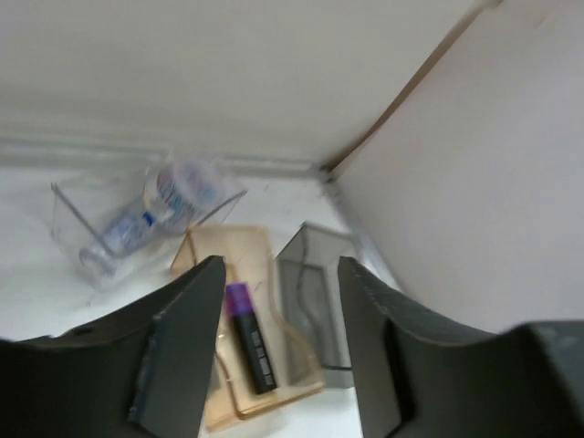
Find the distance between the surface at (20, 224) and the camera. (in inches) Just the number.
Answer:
11.8
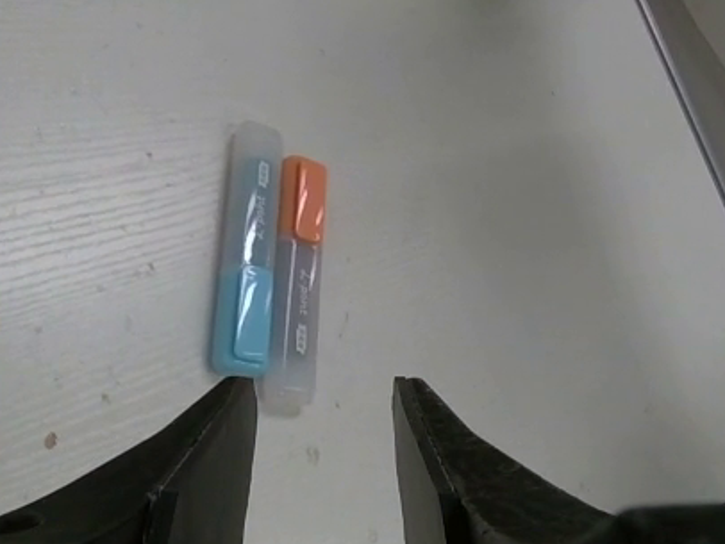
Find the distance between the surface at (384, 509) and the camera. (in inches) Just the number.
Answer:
12.3
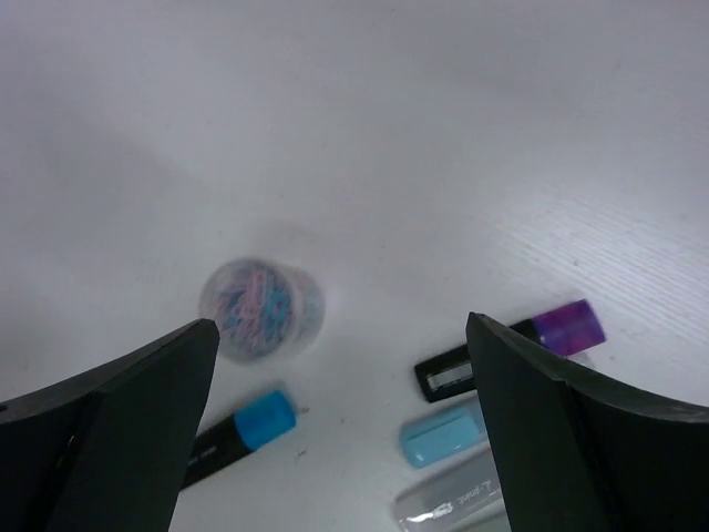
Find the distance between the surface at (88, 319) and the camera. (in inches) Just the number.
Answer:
12.5
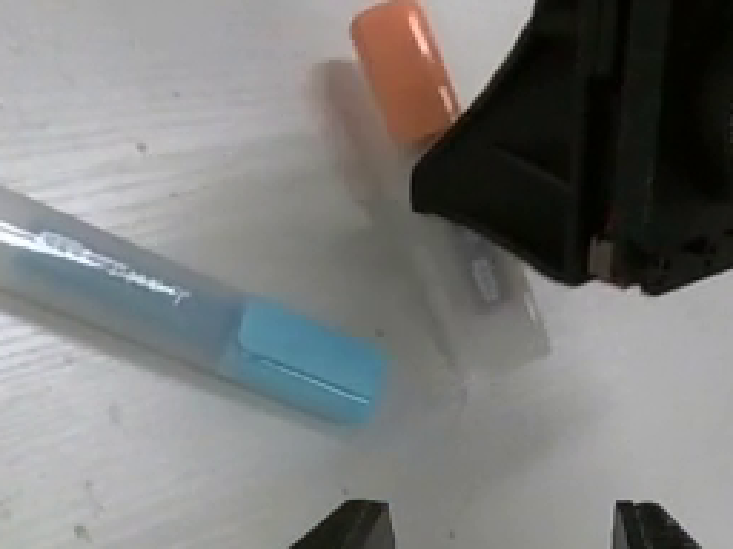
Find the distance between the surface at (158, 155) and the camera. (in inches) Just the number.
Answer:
12.7
